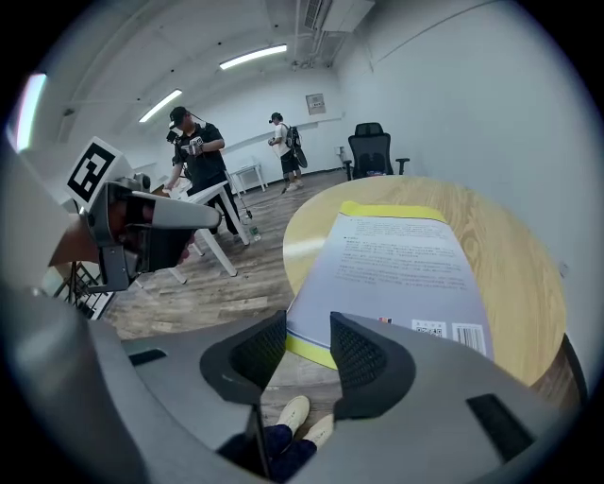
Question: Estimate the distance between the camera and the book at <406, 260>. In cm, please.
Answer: Approximately 14cm.

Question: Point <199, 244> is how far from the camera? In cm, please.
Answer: The depth is 207cm.

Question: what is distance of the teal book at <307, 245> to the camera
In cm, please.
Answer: I'd need a view that shows the teal book, and this one doesn't.

